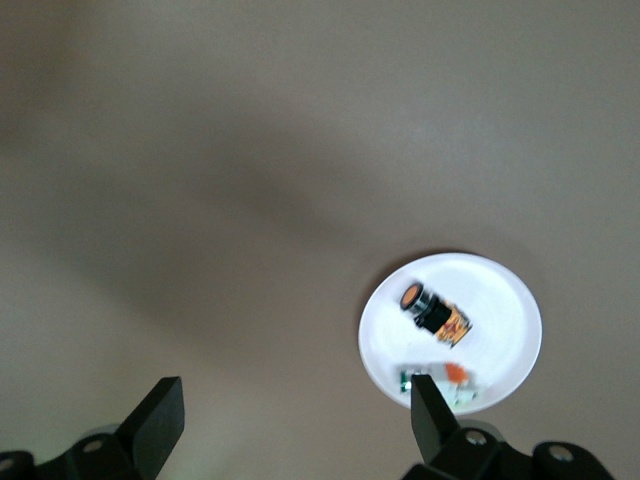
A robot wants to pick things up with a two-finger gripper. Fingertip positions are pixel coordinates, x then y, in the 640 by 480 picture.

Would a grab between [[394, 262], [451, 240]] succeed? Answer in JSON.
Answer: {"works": false, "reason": "finger_hits_object"}

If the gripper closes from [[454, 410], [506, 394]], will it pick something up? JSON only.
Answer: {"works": false, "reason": "slips"}

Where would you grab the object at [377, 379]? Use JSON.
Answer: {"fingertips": [[425, 339], [480, 321]]}

